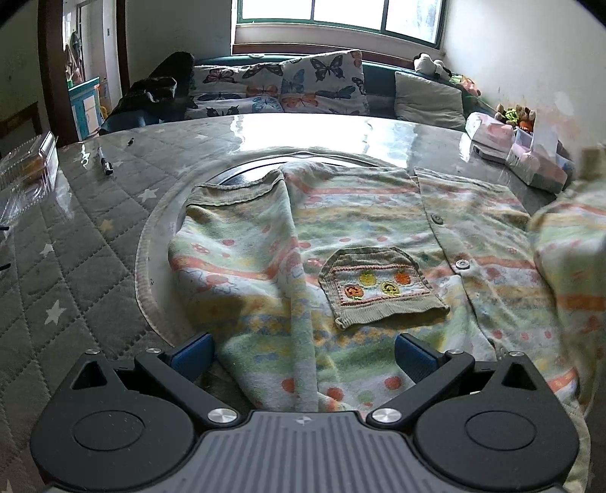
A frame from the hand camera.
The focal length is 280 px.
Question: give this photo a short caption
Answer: gripper over a striped garment

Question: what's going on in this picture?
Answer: a black two-fingered gripper is over a table with a colorful striped, buttoned garment spread out on it, with patterned cushions and stuffed toys in the background.

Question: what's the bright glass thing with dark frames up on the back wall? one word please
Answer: window

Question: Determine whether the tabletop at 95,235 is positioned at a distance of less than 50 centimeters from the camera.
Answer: yes

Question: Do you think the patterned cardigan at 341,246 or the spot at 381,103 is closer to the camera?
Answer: the patterned cardigan at 341,246

